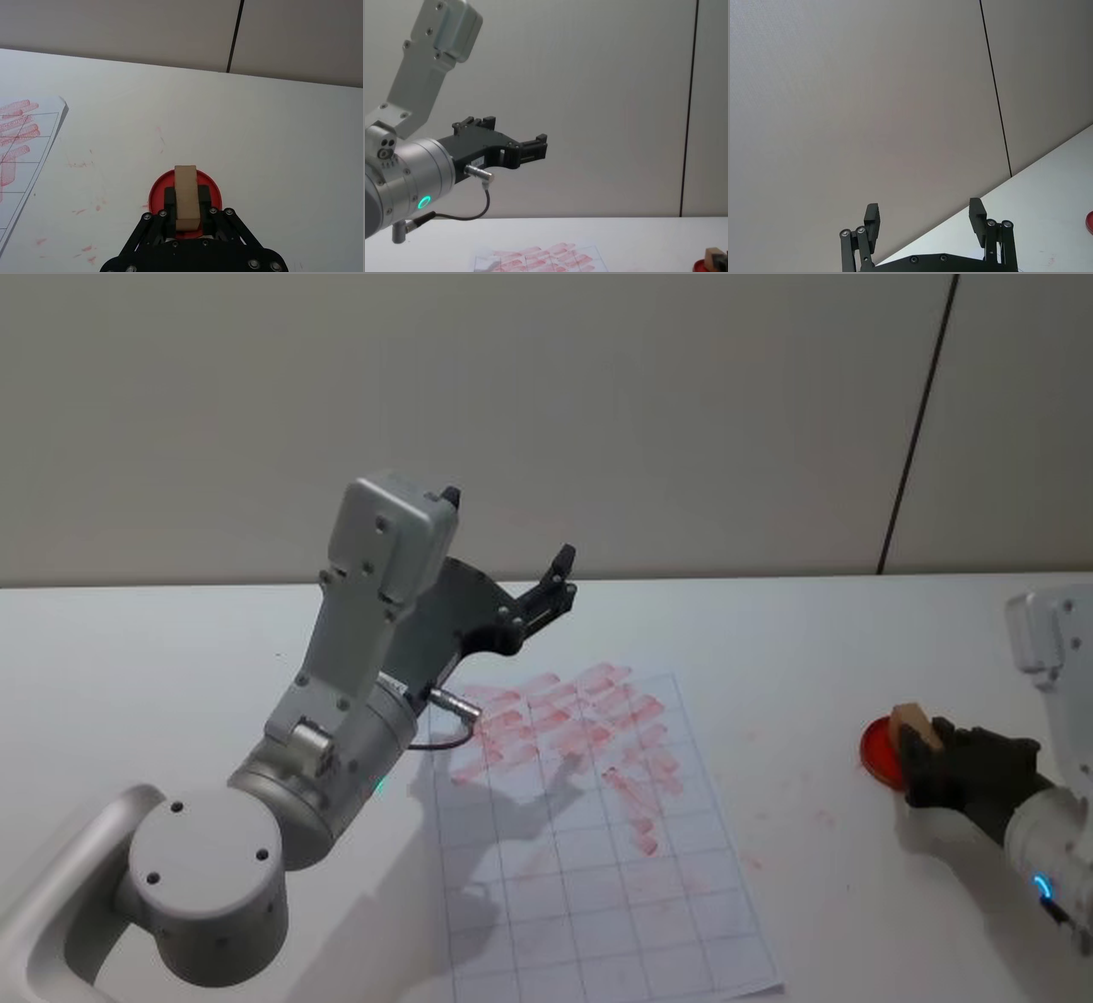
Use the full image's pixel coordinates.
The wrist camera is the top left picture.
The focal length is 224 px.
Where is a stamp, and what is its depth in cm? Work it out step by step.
Pixel: (186, 195)
Opposite edges: (175, 198), (198, 197)
Span in the image = sqrt((198 - 175)^2 + (198 - 197)^2) = 23 px
Actual span ≈ 1.6 cm
Depth = focal length * actual span / span in the image = 224 * 1.6 / 23 = 15.6 cm
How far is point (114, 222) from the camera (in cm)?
20.4
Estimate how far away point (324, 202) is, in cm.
22.4
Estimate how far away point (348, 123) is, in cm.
28.6
